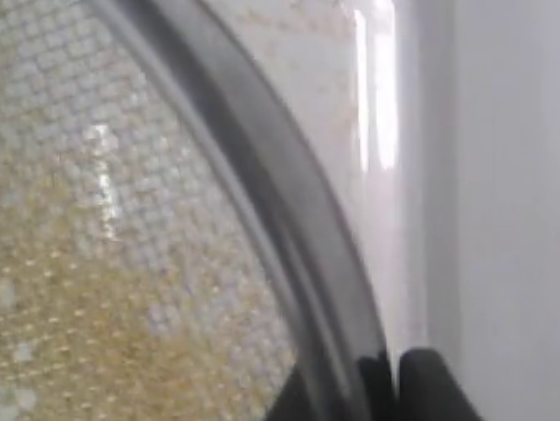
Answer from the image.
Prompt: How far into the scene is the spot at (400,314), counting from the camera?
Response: 20.7 centimeters

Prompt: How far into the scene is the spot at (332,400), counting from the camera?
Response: 9.1 centimeters

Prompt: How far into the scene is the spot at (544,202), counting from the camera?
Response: 20.1 centimeters

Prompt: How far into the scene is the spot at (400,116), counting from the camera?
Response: 20.5 centimeters

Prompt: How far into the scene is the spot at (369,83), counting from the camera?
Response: 20.9 centimeters

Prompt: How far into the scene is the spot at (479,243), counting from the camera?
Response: 20.6 centimeters

